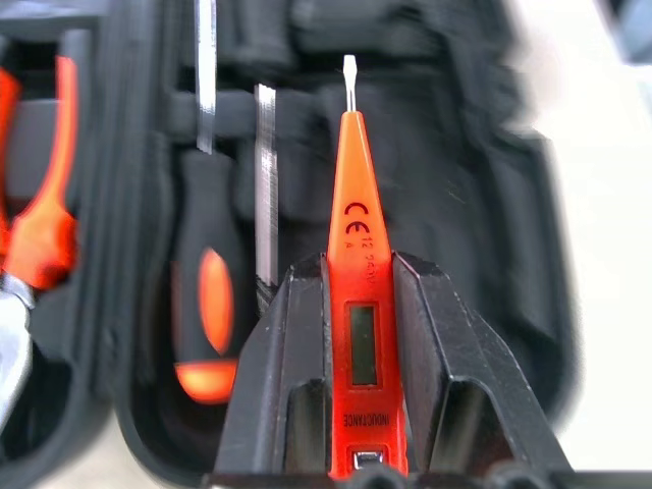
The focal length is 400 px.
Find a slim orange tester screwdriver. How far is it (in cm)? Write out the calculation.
Position in the image: (356, 246)
Edges: (362, 114), (369, 452)
Span in pixels = √((369 − 362)² + (452 − 114)²) = 338 px
Physical span ≈ 7.9 cm
Depth = focal length × physical span ÷ span in pixels = 400 × 7.9 ÷ 338 = 9.3 cm
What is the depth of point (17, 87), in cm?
16.1
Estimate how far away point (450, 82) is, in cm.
16.1
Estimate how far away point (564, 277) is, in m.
0.126
